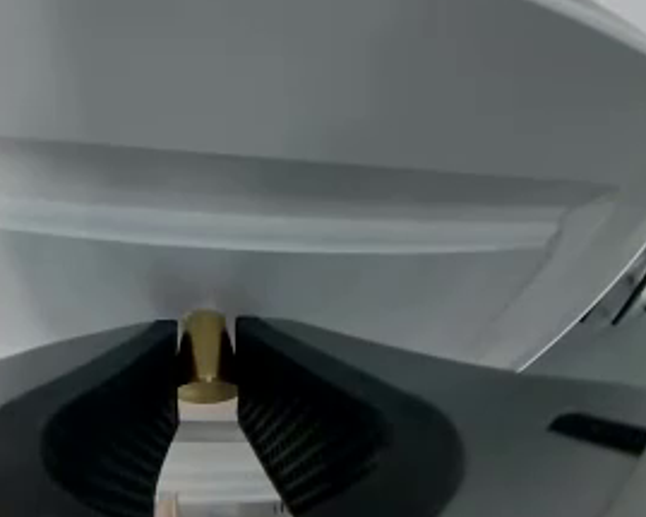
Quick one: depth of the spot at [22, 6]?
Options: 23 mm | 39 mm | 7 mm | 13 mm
39 mm
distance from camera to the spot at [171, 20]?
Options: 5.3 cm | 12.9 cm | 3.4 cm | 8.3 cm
5.3 cm
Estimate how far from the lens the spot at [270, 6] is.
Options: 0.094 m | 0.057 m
0.057 m
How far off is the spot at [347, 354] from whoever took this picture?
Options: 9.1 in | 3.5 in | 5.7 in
3.5 in
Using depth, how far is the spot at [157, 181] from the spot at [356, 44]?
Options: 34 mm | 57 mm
57 mm
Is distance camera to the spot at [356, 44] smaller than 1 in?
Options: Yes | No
No
